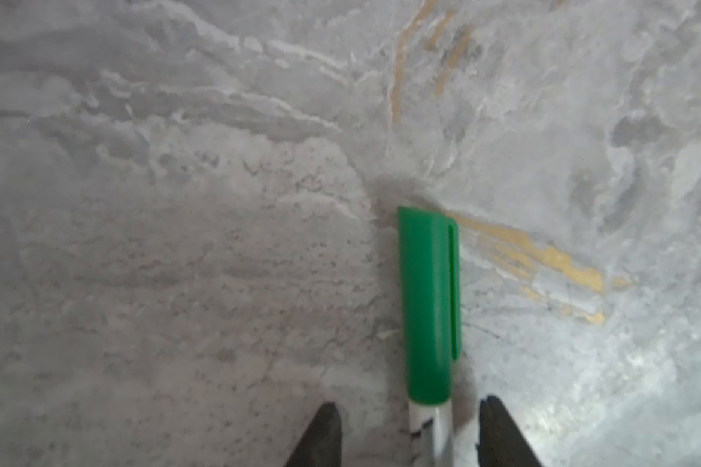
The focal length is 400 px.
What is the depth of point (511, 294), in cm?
10.0
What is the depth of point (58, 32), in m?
0.087
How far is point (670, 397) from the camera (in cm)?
10.6
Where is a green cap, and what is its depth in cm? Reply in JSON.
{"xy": [427, 232], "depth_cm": 8.7}
